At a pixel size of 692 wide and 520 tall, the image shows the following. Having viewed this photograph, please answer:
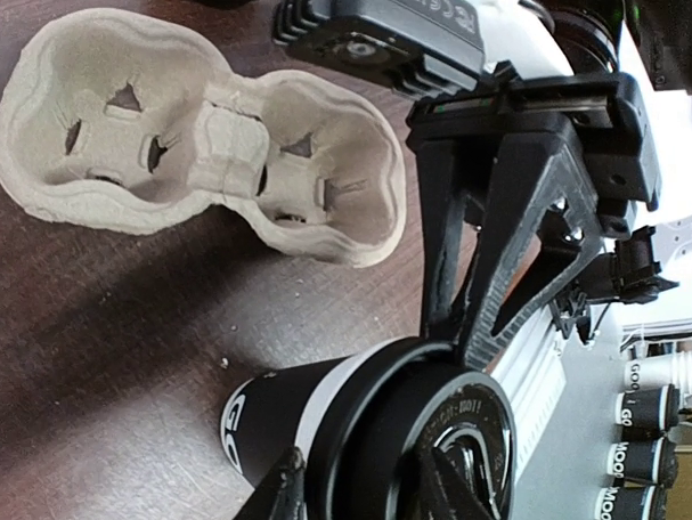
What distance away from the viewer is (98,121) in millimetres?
163

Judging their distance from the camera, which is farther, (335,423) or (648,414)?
(648,414)

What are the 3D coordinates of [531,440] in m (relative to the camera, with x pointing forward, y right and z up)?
(0.350, 0.200, -0.195)

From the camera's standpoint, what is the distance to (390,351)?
0.108 m

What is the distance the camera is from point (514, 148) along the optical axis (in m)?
0.108

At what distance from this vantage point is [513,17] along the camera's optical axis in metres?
0.091

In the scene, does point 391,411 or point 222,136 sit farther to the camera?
point 222,136

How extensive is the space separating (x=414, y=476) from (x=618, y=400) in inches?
28.18

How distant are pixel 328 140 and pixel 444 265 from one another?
133 millimetres

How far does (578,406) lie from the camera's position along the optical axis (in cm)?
44.1

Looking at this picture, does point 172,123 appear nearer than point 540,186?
No

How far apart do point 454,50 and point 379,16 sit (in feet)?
0.075

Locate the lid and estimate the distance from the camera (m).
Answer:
(423, 439), 0.088 m

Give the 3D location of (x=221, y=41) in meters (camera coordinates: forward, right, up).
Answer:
(0.216, -0.082, 0.143)

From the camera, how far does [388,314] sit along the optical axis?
0.855ft

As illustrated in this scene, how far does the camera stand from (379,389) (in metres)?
0.098

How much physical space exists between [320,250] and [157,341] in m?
0.092

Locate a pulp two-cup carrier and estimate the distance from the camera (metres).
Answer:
(202, 153), 0.157 metres

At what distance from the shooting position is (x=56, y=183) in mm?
145
